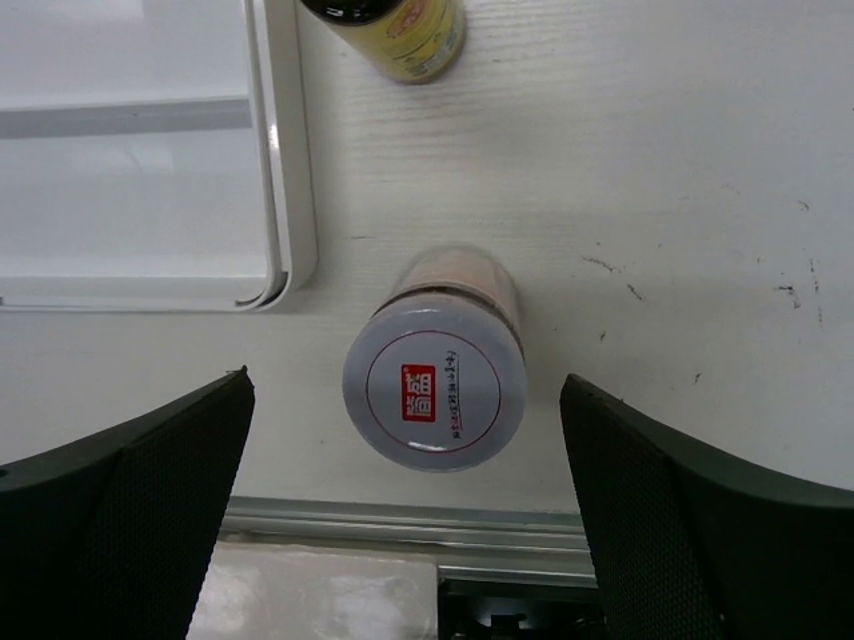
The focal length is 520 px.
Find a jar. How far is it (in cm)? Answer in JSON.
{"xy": [434, 367], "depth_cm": 16.8}
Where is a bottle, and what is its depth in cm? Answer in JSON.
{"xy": [410, 39], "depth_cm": 15.9}
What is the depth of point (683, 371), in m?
0.25
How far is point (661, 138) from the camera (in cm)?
22.2
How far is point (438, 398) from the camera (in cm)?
17.1
